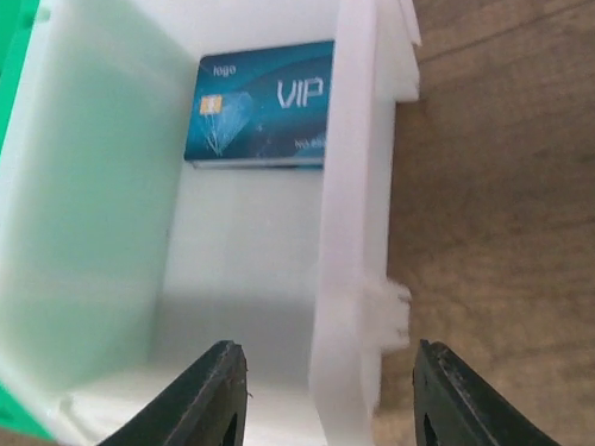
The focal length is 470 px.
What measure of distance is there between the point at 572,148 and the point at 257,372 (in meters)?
0.15

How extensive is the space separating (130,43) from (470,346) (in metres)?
0.18

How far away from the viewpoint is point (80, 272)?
17.7 centimetres

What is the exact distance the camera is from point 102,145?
18.4cm

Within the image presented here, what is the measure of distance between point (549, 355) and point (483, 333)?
0.02 metres

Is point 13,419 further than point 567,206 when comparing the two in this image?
Yes

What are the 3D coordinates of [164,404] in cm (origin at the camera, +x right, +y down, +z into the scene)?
(-1.9, 2.6, 6.8)

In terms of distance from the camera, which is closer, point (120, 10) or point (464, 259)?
point (464, 259)

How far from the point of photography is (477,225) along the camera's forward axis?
16.8 centimetres

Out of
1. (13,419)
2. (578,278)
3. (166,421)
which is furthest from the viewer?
(13,419)

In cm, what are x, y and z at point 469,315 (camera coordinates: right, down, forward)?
(6.1, 3.3, 16.3)

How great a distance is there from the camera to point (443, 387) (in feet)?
0.25

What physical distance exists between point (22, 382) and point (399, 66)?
0.559 ft

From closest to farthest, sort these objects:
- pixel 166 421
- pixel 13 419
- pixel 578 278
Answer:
pixel 166 421
pixel 578 278
pixel 13 419

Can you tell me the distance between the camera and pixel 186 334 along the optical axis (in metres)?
0.20

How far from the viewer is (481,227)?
16.8cm

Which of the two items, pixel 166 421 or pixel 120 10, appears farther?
pixel 120 10

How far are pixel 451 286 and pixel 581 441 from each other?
2.44 inches

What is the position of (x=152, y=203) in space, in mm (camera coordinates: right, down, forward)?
(-64, -9, 208)

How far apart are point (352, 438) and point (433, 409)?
38mm

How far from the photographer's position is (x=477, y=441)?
6.1 centimetres

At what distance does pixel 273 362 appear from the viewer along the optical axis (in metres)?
0.18

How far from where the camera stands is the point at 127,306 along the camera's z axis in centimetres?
19.7
